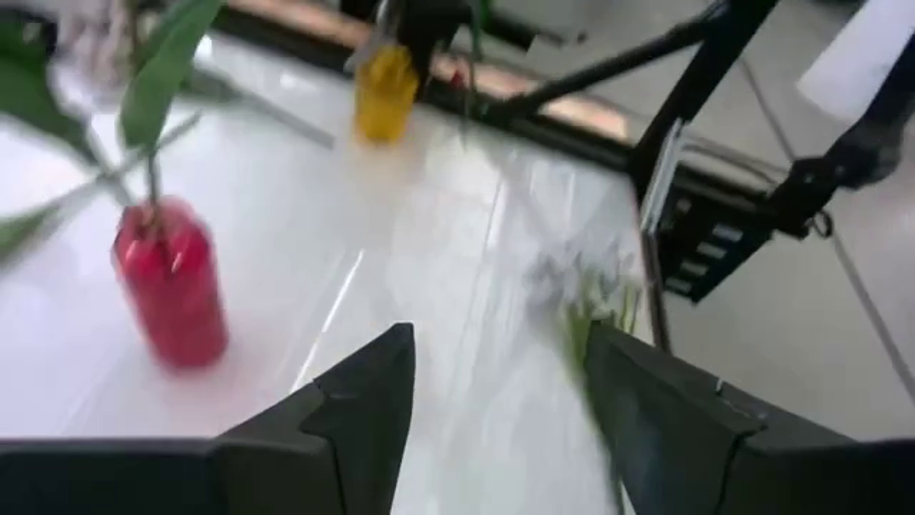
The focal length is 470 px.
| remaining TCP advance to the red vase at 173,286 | 15.5 centimetres |
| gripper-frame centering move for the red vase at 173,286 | Left by 18.2 centimetres, down by 5.2 centimetres |
